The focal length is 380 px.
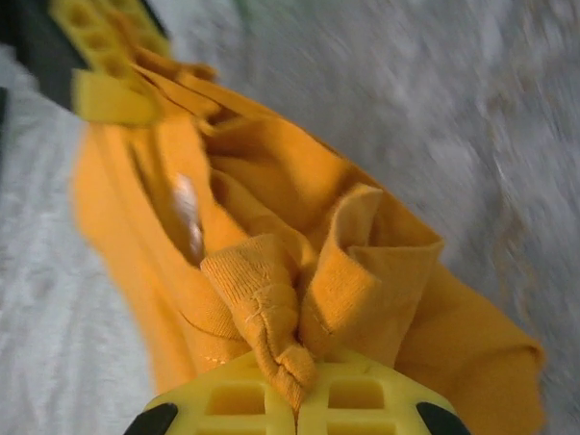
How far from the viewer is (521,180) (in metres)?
0.19

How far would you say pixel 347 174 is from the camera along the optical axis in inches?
5.70

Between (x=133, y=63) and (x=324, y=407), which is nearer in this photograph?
(x=324, y=407)

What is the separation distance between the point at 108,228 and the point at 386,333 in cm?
15.7

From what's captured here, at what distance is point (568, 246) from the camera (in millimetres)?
168

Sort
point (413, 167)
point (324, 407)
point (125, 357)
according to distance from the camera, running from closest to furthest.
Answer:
point (324, 407) < point (413, 167) < point (125, 357)

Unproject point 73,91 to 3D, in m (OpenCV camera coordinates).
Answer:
(-0.101, -0.059, 0.175)

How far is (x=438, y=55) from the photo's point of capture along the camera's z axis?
9.34 inches

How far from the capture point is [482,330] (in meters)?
0.14

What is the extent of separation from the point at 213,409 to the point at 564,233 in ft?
0.58

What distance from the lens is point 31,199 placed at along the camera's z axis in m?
0.38

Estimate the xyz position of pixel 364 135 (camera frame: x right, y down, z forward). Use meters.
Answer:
(0.047, -0.052, 0.239)

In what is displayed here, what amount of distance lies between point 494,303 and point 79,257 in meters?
0.31

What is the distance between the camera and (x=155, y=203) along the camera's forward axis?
0.15 metres

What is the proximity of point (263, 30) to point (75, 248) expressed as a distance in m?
0.25

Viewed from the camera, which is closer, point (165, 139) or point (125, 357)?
point (165, 139)

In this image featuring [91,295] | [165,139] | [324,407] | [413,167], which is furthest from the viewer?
[91,295]

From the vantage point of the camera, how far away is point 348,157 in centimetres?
23.7

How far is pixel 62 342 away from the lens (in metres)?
0.28

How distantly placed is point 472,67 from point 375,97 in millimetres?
59

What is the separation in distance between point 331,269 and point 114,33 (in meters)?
0.16

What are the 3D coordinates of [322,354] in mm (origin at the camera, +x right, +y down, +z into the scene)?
(7, 30, 81)

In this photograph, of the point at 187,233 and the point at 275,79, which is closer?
the point at 187,233
